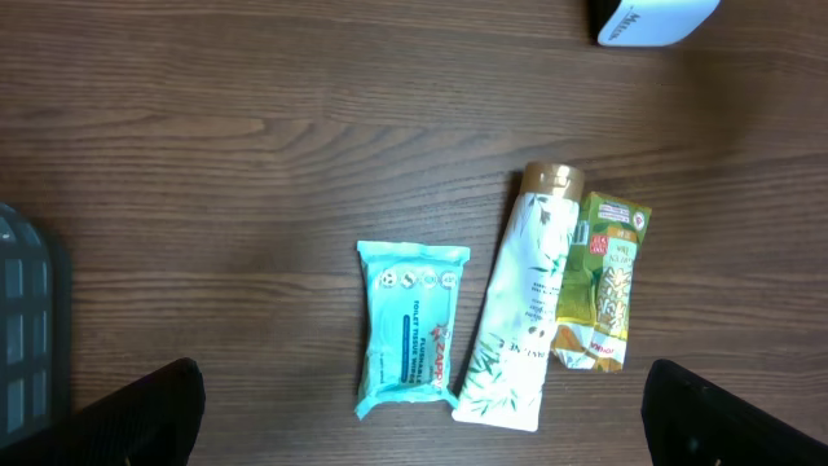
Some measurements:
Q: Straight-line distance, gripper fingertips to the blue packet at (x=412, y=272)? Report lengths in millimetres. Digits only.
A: 223
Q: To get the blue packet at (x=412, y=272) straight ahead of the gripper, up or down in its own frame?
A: down
